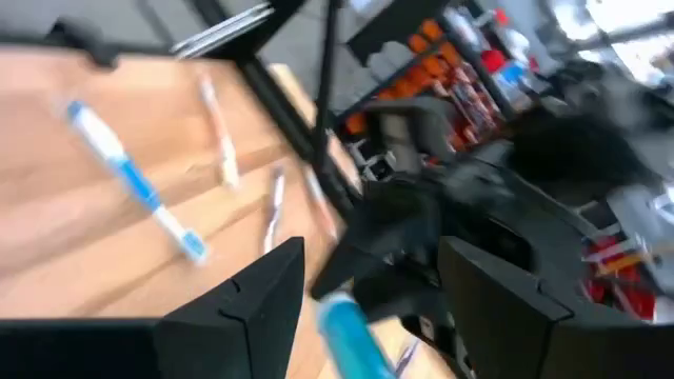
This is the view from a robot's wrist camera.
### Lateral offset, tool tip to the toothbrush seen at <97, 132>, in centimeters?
Left: 23.1cm

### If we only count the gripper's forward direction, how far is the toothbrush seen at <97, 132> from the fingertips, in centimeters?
Roughly 21.1cm

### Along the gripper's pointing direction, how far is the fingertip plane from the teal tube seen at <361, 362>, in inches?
Roughly 0.5in

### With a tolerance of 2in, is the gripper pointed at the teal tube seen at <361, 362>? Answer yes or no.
No

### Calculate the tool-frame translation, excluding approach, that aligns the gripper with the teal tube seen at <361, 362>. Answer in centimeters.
Left: 0.1cm, down: 6.4cm

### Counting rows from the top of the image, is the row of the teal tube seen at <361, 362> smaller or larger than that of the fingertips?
Larger

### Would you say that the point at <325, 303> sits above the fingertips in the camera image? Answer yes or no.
No

